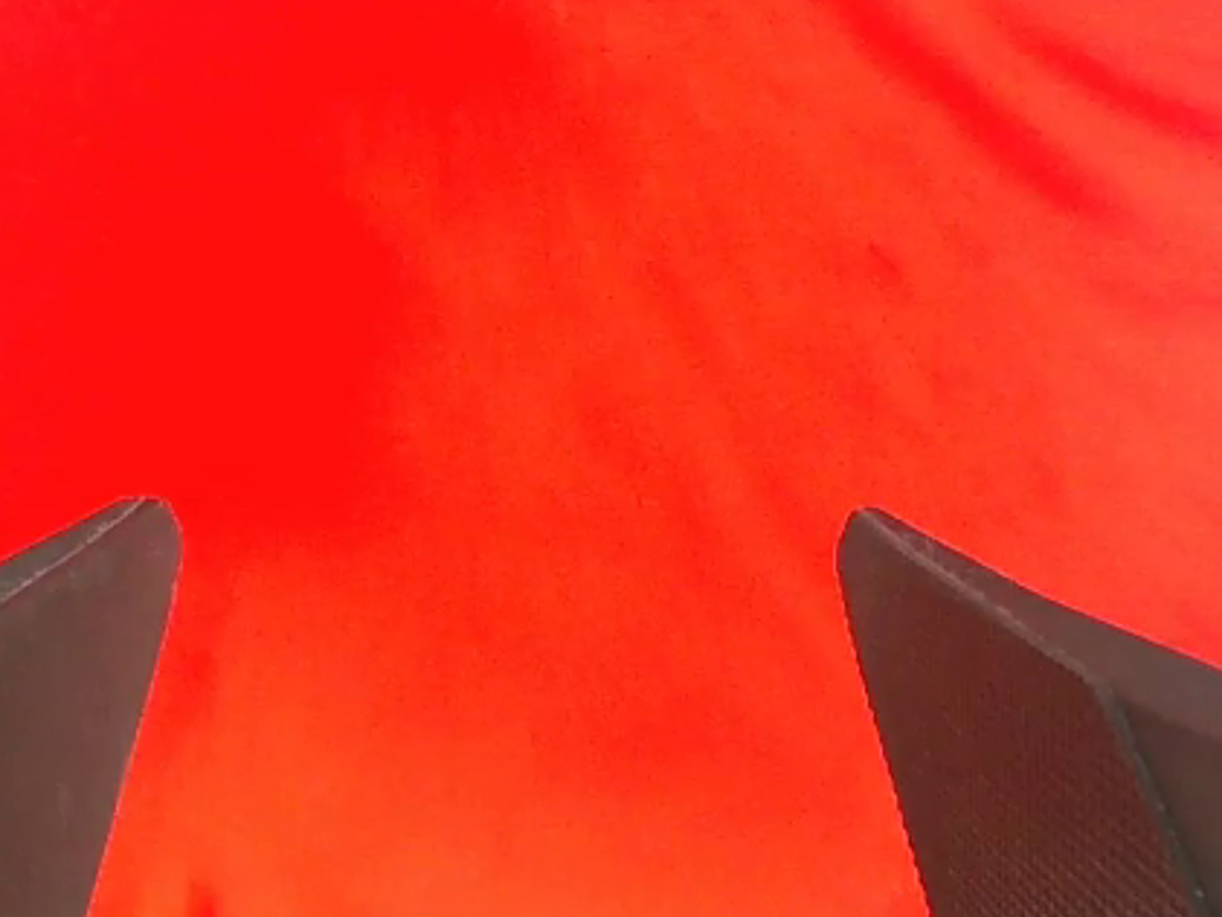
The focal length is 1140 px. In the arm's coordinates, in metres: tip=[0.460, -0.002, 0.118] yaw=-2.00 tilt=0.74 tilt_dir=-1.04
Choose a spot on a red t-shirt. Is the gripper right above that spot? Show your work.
Red t-shirt: at (526, 149)
Where the gripper would land: (272, 349)
Gap right in the picture: about 0.058 m
Gap up in the picture: about 0.039 m
Picture right, in the arm's axes = (cos(yaw), sin(yaw)) = (cos(-2.00), sin(-2.00)) = (-0.416, -0.909)
Picture up, in the arm's axes = (-sin(yaw), cos(yaw)) = (0.909, -0.416)
Move = gap right * picture right + gap up * picture up = 0.058 * (-0.416, -0.909) + 0.039 * (0.909, -0.416) = (0.011, -0.069) m
Goal = tip + move = (0.460, -0.002) + (0.011, -0.069) = (0.471, -0.071) m
Distance to move = sqrt(0.011^2 + (-0.069)^2) = 0.070 m
Lined up (within 0.02 m)? 0.070 >= 0.02, so no
